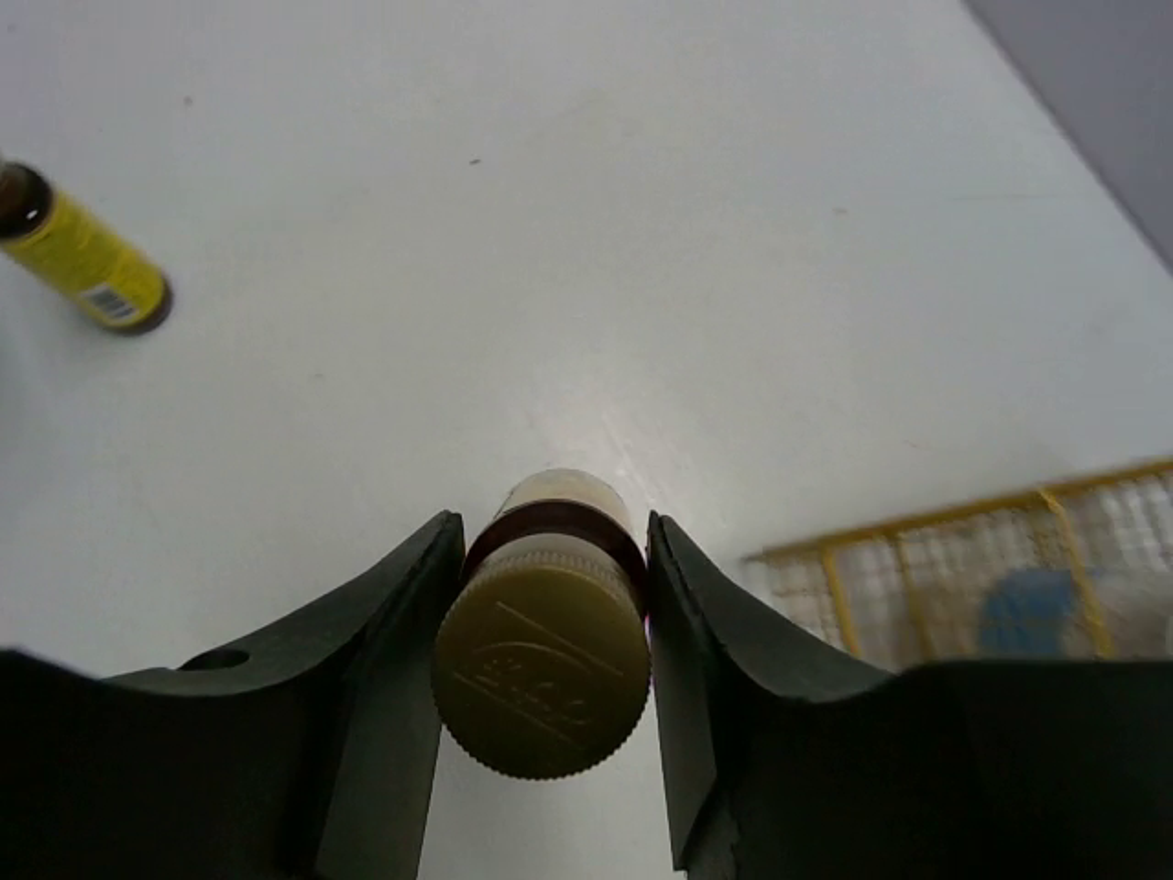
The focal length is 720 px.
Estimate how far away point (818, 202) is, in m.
0.446
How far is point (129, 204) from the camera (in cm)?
42.0
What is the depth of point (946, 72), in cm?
47.2
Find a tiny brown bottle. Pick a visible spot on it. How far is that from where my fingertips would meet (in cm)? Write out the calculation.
Where the fingertips would meet: at (556, 531), depth ~ 14.9 cm
Tiny brown bottle: at (543, 670), depth ~ 10.2 cm
Forward = object depth - fingertip depth = 10.2 - 14.9 = -4.7 cm
Right of the fingertips ~ 0.0 cm
Down from the fingertips ~ 1.4 cm
Straight-line distance = sqrt(forward**2 + right**2 + down**2) = sqrt((-4.7)**2 + 0.0**2 + 1.4**2) = 4.9 cm
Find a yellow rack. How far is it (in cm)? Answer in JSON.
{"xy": [953, 550], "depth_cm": 40.0}
